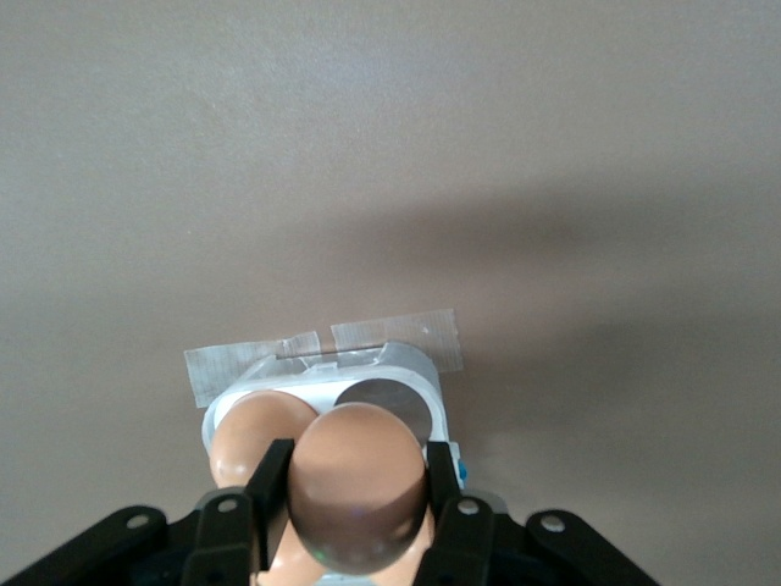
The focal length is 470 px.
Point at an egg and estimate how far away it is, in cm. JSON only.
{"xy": [264, 415], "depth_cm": 17.9}
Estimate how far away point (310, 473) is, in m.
0.137
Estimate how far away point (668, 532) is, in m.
0.238
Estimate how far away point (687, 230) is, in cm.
19.8
